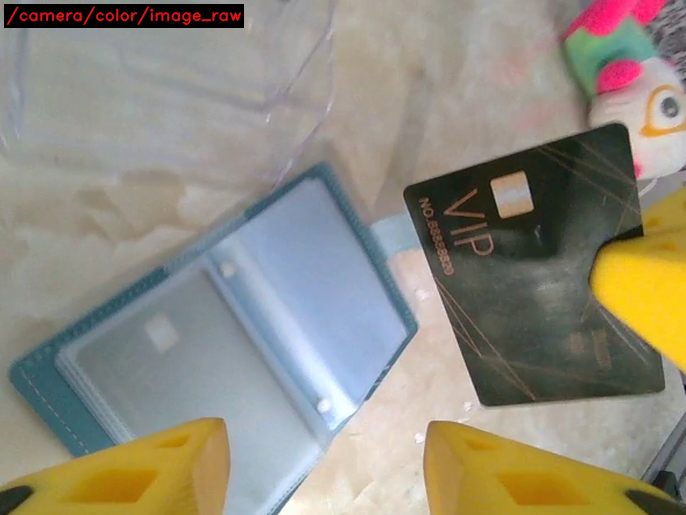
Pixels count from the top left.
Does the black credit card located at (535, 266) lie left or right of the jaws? right
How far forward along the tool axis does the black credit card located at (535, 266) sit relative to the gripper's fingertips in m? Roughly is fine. 0.04
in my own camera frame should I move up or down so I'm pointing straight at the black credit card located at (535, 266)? up
